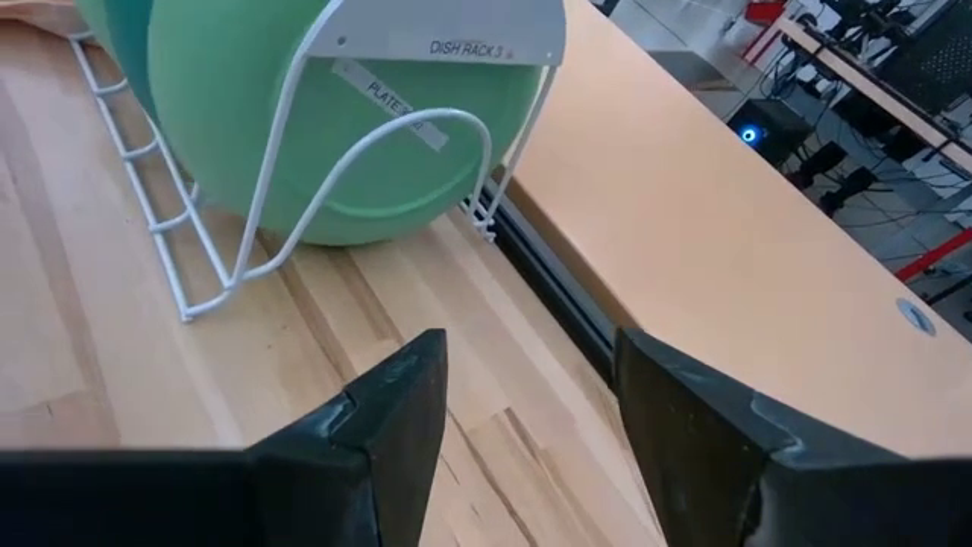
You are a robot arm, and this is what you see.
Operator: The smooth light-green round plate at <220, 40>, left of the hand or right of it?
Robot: left
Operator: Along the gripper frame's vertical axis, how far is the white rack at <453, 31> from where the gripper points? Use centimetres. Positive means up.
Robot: 8.2
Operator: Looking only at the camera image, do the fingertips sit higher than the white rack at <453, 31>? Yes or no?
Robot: No.
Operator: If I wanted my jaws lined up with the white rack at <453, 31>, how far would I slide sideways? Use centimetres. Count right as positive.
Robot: -2.7
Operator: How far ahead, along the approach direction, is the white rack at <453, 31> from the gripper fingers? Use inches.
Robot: 6.9
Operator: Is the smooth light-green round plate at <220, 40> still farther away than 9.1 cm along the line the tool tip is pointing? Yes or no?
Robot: Yes.
